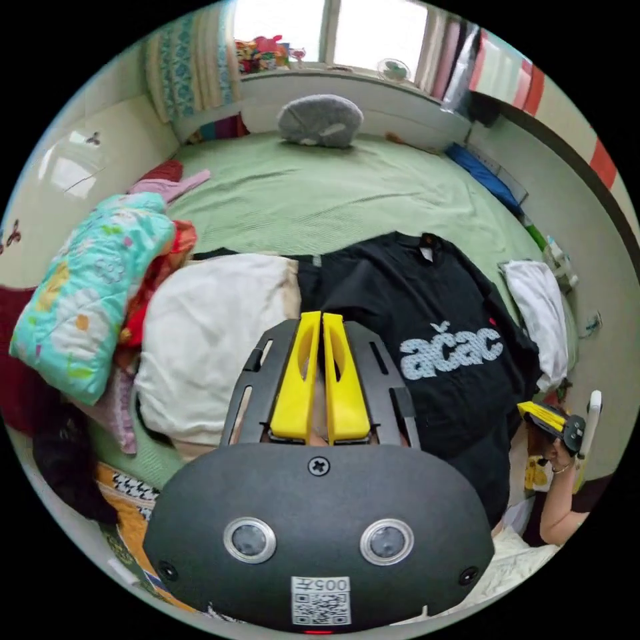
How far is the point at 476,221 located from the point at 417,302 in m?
0.63

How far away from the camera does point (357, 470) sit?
0.151ft

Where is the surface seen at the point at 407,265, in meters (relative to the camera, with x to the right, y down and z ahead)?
(0.213, -0.151, 0.431)

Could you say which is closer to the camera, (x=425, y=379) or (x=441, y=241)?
(x=425, y=379)

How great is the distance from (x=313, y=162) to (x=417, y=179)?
1.671ft

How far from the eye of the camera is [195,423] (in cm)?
22.6

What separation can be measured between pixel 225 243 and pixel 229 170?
528mm

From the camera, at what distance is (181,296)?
288 mm

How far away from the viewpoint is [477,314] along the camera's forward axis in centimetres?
40.3

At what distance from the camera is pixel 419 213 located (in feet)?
1.77

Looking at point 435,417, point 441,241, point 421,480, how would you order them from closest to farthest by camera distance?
point 421,480, point 435,417, point 441,241

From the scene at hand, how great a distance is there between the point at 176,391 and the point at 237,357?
0.13 meters

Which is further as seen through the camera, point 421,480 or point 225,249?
point 225,249

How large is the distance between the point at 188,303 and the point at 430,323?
0.50 m

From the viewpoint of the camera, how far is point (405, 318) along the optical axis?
0.38m

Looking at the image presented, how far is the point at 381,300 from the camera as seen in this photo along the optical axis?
0.38 metres

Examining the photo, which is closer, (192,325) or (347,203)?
(192,325)

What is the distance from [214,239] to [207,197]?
0.27 m

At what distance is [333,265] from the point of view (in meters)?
0.40

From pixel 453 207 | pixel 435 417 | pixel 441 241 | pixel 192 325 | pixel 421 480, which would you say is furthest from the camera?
pixel 453 207

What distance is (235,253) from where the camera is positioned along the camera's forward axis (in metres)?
0.39

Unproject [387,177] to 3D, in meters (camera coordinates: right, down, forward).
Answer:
(0.288, -0.652, 0.648)

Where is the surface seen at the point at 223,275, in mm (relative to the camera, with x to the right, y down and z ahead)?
(-179, -89, 301)
